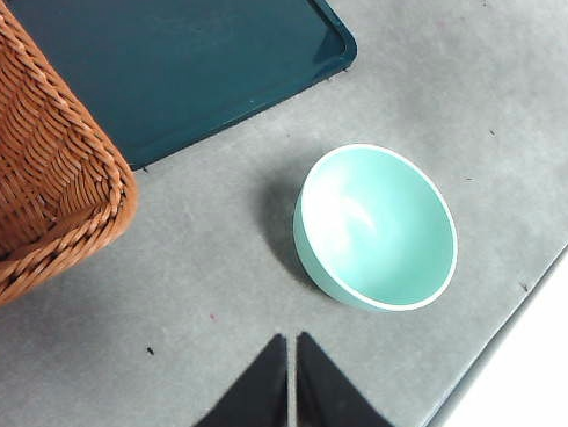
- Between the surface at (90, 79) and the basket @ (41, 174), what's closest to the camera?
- the basket @ (41, 174)
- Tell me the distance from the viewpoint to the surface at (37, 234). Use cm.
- 30.9 cm
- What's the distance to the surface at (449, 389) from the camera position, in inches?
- 15.2 in
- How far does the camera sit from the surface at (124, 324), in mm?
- 315 mm
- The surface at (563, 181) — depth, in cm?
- 53.8 cm
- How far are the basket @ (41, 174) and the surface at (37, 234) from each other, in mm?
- 35 mm
